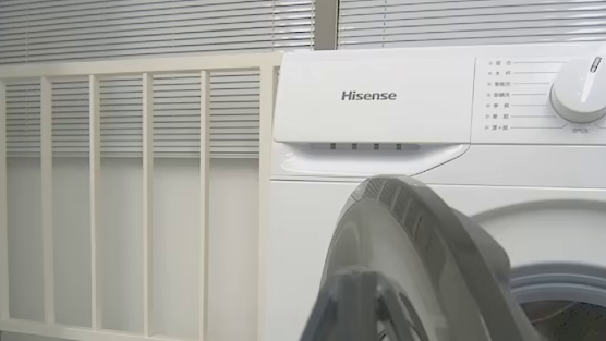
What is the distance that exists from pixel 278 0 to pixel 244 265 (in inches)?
28.48

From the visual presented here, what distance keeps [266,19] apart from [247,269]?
0.69 meters

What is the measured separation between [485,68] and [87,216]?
1394mm

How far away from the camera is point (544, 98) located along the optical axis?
46.9 centimetres

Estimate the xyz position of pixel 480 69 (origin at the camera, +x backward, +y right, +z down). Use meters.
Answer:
(-0.497, 0.167, -0.094)

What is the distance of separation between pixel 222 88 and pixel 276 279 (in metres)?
1.02

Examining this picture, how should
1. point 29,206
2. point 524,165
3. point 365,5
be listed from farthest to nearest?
1. point 29,206
2. point 365,5
3. point 524,165

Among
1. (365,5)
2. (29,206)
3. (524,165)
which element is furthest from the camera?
(29,206)

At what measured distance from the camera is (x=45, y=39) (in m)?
1.75

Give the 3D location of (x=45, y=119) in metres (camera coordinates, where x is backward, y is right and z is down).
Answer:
(-1.632, -0.741, -0.141)

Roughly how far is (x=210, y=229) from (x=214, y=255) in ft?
0.24

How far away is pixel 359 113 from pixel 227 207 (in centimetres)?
100.3

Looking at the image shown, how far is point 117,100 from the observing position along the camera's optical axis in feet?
5.20

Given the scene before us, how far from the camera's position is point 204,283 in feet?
4.84

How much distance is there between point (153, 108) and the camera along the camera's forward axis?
61.17 inches

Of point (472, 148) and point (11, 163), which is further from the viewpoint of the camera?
point (11, 163)

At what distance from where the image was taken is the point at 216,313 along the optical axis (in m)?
1.48

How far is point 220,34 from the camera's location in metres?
1.55

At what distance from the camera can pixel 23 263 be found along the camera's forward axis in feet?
5.51

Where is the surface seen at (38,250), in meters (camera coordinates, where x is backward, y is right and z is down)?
(-1.663, -0.799, 0.248)

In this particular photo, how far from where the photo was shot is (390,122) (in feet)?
1.69

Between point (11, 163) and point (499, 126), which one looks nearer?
point (499, 126)

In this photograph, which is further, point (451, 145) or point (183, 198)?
point (183, 198)
